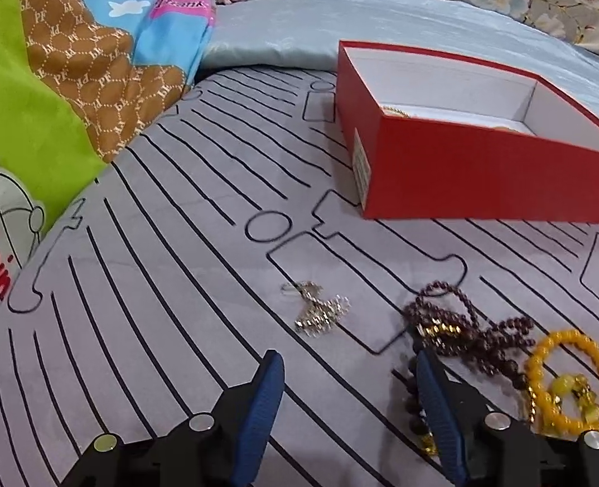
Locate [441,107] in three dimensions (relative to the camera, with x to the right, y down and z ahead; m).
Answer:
(0.143, -0.146, 0.318)

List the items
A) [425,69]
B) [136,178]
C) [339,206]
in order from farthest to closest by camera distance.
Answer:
[425,69]
[136,178]
[339,206]

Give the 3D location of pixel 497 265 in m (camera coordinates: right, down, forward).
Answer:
(0.111, 0.011, 0.170)

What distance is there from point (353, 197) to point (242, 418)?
0.158 meters

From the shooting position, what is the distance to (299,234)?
0.186 metres

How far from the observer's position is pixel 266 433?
0.292 ft

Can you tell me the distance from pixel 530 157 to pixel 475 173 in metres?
0.036

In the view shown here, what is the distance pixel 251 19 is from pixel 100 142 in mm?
350

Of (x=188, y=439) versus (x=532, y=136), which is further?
(x=532, y=136)

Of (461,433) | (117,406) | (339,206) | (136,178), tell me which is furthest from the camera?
(136,178)

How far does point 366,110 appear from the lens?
0.592 feet

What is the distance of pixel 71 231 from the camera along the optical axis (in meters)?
0.191

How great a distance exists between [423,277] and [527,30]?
107.6 centimetres

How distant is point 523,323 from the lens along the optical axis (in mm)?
126

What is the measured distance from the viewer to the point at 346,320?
14.9 cm

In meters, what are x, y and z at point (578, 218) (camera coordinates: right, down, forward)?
(0.206, -0.023, 0.194)

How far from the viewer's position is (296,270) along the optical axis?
0.169 metres

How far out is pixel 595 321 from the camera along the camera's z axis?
5.46 inches

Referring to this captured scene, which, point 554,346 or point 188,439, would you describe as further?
point 554,346

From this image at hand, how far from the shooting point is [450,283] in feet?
0.532

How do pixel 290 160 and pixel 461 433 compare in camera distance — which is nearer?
pixel 461 433

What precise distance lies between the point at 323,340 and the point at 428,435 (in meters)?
0.060
